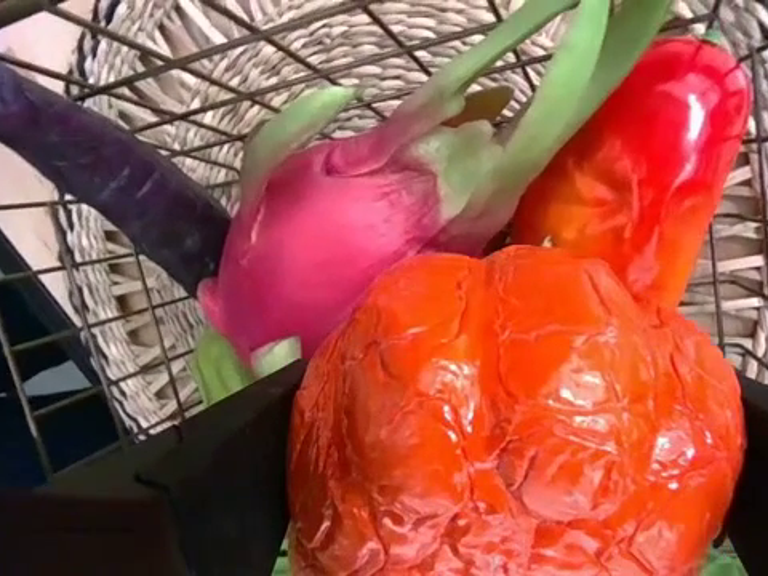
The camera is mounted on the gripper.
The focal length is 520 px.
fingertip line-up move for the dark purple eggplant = left 118mm and up 41mm
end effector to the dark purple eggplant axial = 54mm
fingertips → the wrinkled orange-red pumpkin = 41mm
